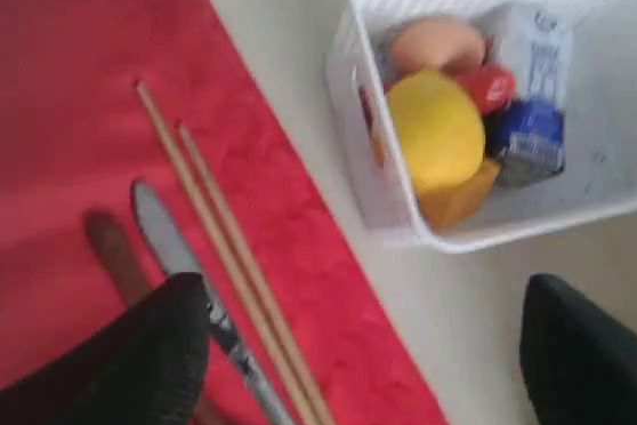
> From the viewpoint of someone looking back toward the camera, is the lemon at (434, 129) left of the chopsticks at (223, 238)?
Yes
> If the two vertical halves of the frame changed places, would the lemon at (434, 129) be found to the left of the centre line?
Yes
